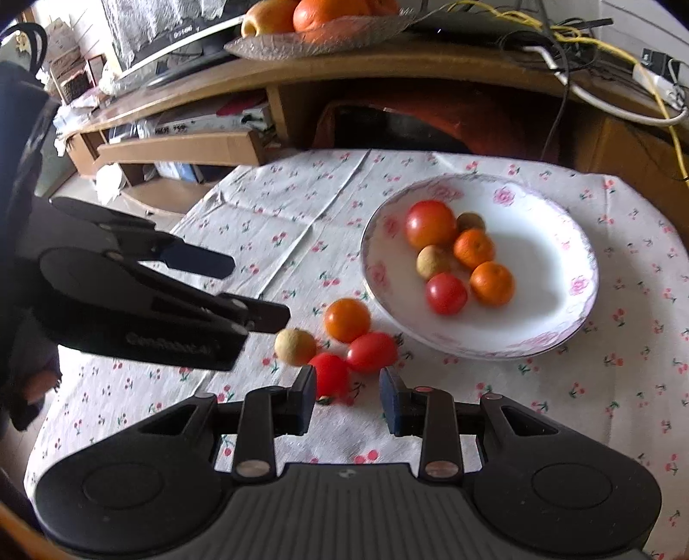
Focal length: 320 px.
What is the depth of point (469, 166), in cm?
31.3
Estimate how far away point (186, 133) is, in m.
0.439
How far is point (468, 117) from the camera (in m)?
0.332
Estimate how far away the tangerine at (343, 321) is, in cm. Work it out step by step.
Actual size ≈ 3.2 cm
Opposite edges: (325, 333), (366, 307)
Size in pixels = √((366 − 325)² + (333 − 307)²) = 49 px
Distance from the camera = focal length × actual size / size in pixels = 320 × 3.2 / 49 = 20.9 cm
